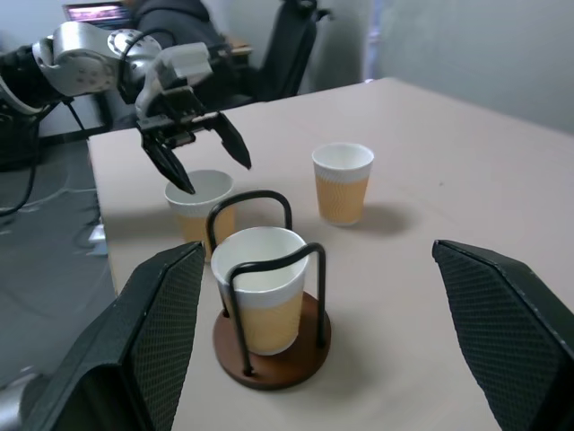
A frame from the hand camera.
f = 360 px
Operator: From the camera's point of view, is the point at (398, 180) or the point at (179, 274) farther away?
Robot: point at (398, 180)
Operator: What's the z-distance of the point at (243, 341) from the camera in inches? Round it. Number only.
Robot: 10
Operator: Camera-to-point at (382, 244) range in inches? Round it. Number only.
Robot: 16
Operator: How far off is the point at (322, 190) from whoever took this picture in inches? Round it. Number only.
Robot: 17
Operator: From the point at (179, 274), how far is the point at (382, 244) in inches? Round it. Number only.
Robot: 14
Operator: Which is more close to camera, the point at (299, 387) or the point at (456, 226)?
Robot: point at (299, 387)
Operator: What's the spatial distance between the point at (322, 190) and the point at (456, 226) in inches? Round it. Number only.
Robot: 7
